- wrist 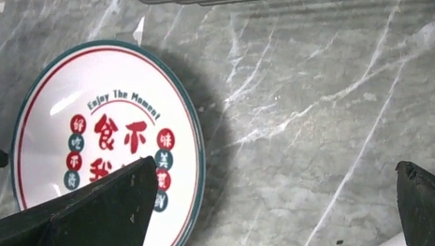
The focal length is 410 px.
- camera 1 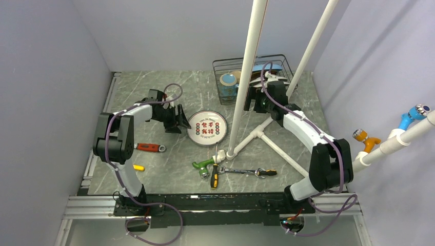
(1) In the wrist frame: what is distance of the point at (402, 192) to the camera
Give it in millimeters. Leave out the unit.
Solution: 131
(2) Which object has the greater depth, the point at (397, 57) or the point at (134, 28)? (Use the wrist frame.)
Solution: point at (134, 28)
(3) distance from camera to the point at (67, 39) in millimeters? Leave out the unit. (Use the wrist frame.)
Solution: 402
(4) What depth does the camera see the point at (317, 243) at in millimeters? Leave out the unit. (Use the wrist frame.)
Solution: 279
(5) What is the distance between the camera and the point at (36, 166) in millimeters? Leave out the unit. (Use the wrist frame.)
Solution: 398
